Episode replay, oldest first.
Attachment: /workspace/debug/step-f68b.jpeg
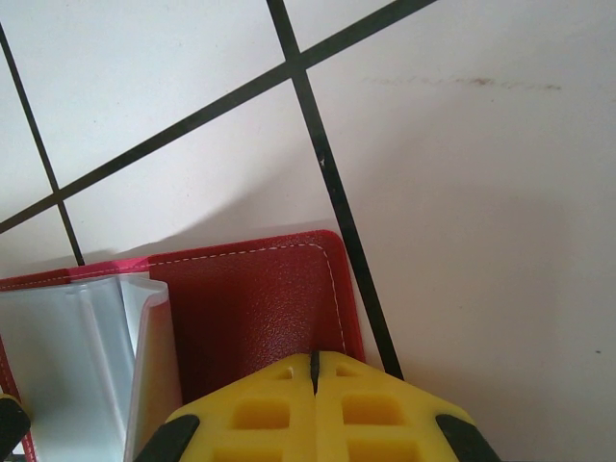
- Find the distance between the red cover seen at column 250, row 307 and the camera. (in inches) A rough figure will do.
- 4 inches
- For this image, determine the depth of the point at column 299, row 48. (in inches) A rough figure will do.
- 3 inches
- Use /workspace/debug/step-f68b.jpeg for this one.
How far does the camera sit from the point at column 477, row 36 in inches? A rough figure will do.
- 3 inches
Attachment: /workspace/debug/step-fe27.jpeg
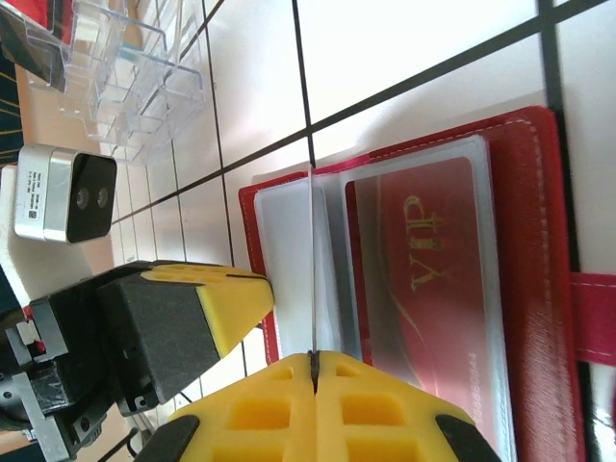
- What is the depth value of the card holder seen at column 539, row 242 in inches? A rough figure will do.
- 4 inches
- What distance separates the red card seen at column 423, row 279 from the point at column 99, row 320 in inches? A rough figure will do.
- 6 inches
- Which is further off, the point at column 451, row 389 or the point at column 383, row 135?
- the point at column 383, row 135
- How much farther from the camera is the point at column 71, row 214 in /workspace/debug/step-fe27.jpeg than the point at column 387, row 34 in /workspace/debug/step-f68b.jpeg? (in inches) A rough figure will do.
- 4 inches
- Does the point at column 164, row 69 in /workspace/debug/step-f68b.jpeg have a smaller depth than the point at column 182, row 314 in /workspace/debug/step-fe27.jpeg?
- yes
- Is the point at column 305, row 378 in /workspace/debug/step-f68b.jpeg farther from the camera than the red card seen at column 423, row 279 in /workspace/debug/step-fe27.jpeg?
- no
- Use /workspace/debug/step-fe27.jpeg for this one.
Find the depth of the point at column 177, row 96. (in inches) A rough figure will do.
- 12 inches
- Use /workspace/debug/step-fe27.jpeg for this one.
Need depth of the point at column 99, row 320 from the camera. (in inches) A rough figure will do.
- 7 inches
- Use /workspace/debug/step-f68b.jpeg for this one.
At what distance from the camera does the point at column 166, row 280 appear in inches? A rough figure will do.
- 4 inches
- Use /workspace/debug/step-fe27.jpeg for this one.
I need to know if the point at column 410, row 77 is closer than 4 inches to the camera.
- no
